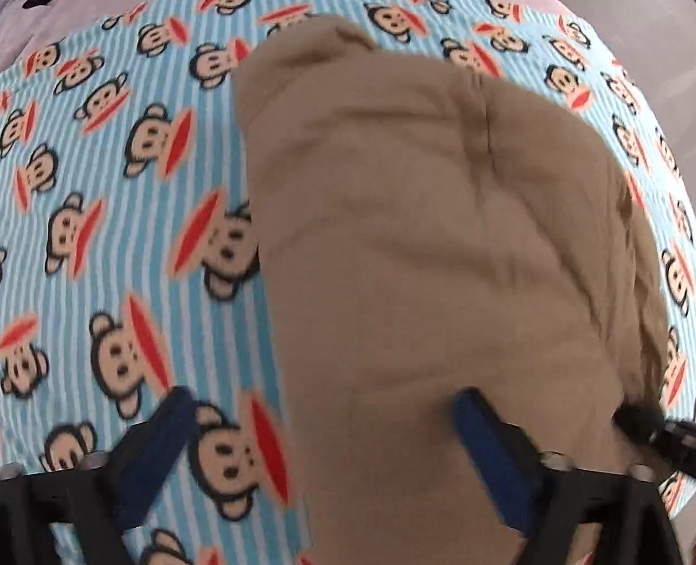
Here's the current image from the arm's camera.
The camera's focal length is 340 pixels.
- the blue striped monkey-print blanket at (44, 227) depth (from camera): 21.7 centimetres
- the point at (69, 79) range from camera: 25.9 centimetres
- estimated depth of the point at (80, 56): 26.6 centimetres
- the point at (115, 466) distance to camera: 5.6 centimetres
- far object the point at (153, 40) vs the point at (511, 452): The point at (153, 40)
- the point at (234, 409) depth estimate: 19.9 centimetres
- the point at (549, 483) z-depth: 5.9 centimetres
